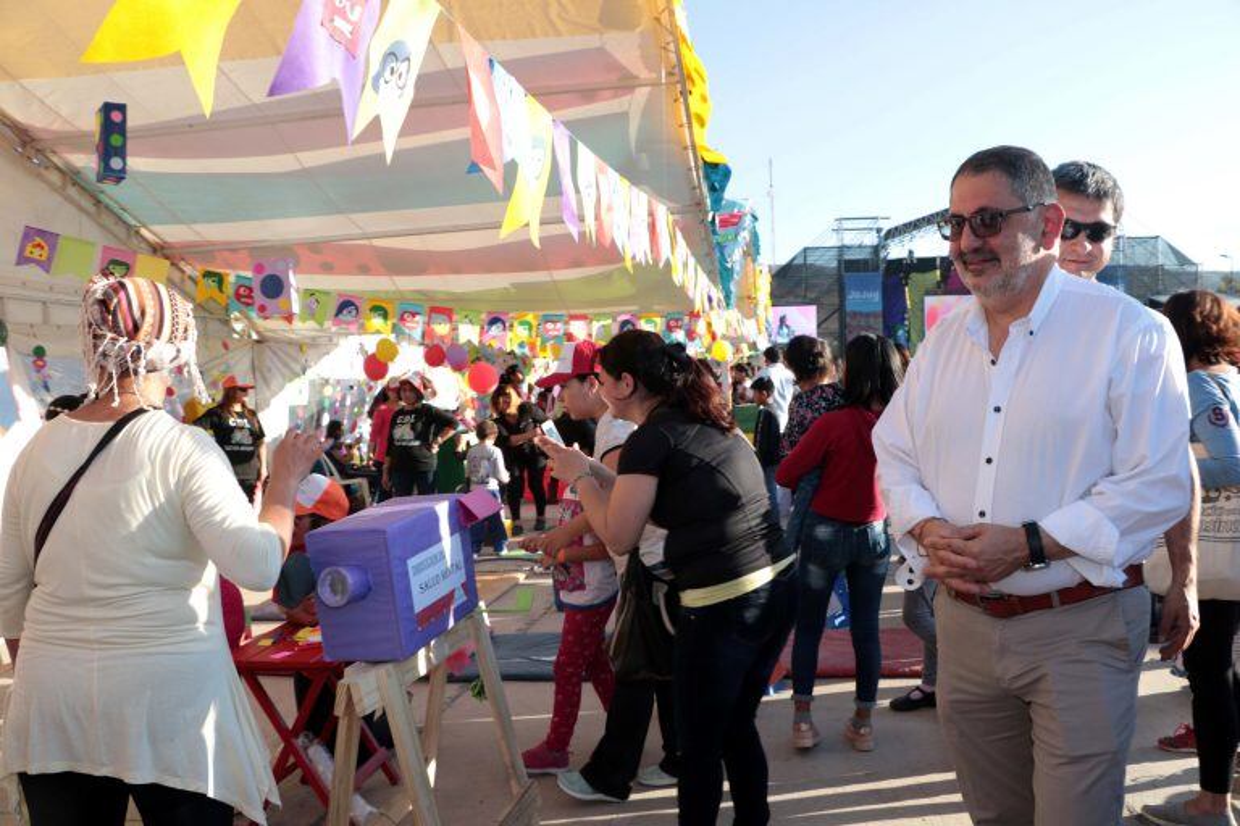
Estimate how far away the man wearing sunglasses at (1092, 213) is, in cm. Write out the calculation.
Opposite edges: (1086, 161), (1094, 280)
Actual size ≈ 35.2 cm
Size in pixels = √((1094 - 1086)² + (280 - 161)²) = 119 px
Focal length ≈ 910 px
Depth = focal length · actual size / size in pixels = 910 · 35.2 / 119 = 269.2 cm
